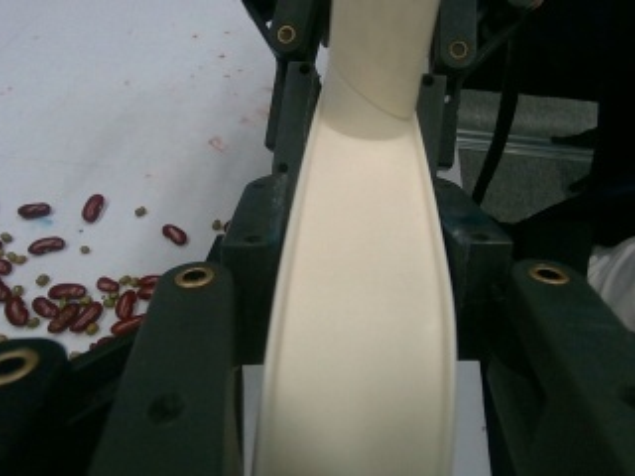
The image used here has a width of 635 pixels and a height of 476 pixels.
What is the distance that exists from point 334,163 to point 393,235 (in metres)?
0.02

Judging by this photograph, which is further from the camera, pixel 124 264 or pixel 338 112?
pixel 124 264

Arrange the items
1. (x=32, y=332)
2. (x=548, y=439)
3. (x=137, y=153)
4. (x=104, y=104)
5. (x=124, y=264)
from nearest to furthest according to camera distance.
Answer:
(x=548, y=439) < (x=32, y=332) < (x=124, y=264) < (x=137, y=153) < (x=104, y=104)

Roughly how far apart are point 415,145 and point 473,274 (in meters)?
0.03

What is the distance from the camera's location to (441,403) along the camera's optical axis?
0.06 meters

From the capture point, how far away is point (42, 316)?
199 mm

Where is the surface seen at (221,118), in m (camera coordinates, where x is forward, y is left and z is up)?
(0.289, 0.064, 0.080)

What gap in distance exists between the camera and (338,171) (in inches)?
3.39

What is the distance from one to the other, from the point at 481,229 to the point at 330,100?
4.3 cm

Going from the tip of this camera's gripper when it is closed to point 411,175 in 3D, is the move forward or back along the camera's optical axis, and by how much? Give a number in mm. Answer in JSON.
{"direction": "back", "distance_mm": 22}

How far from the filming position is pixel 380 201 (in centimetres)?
8.1

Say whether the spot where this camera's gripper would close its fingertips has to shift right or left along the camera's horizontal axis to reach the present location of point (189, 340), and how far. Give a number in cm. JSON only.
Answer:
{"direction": "left", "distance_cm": 2.5}

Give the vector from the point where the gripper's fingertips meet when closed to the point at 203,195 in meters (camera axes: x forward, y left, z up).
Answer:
(0.140, 0.072, 0.020)

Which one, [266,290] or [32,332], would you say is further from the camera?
[32,332]

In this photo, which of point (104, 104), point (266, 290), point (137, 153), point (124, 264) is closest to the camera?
point (266, 290)

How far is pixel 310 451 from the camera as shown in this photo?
6.0cm

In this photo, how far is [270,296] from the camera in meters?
0.08

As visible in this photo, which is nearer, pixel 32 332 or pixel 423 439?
pixel 423 439

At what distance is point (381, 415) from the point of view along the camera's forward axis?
0.06 m

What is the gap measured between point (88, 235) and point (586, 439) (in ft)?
0.78

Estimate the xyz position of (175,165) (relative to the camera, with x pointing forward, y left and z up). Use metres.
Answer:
(0.262, 0.086, 0.044)

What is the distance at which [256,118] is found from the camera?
29.0 centimetres

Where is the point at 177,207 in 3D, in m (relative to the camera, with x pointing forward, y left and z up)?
(0.241, 0.078, 0.017)

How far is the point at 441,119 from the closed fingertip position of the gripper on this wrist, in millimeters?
43

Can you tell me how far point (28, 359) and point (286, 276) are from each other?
39 mm

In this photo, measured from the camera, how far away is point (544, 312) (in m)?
0.07

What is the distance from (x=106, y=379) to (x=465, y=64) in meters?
0.12
